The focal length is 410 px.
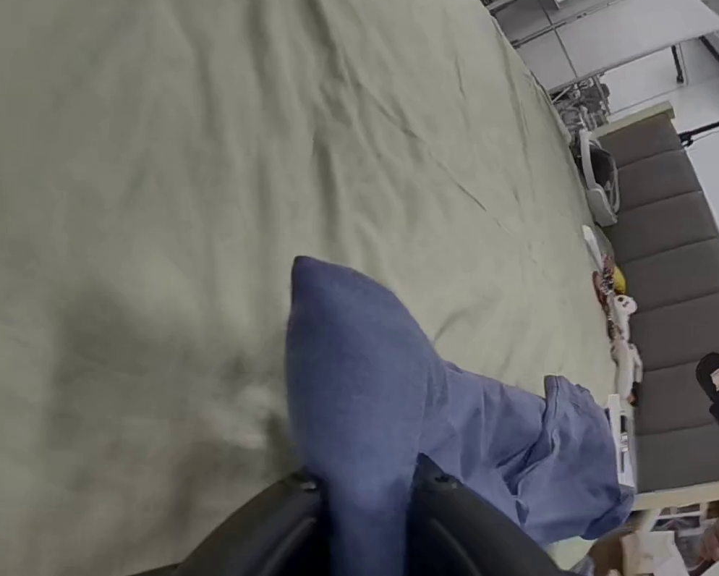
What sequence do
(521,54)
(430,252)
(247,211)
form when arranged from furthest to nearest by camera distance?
(521,54), (430,252), (247,211)

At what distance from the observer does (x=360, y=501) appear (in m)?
0.089

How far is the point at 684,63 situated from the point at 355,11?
9894mm

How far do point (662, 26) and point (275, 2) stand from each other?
10.905 feet

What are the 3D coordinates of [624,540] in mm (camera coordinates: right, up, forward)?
(1329, -1293, 1541)

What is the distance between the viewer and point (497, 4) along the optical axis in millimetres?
3178

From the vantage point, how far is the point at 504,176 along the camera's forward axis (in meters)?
0.456

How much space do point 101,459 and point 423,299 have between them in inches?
7.60

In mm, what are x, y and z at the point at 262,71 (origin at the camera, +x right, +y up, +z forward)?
(-50, 110, 188)

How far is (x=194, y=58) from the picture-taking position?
156 millimetres

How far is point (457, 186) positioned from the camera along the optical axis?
1.111 ft

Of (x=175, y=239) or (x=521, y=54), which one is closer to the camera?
(x=175, y=239)

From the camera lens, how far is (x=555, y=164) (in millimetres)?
779

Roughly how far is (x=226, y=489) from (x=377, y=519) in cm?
6.6

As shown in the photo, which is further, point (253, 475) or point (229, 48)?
point (229, 48)

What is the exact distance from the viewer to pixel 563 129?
109.2cm

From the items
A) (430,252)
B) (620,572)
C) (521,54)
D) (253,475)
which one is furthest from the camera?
(521,54)

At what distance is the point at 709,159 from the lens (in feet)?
17.216

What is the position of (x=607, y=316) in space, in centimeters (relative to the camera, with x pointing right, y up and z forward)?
(55.3, -6.6, 81.0)

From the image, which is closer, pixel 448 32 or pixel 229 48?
pixel 229 48

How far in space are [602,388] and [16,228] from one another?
78.0 centimetres

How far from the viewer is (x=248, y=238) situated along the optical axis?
16.1 centimetres

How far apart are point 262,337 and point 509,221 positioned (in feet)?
1.156
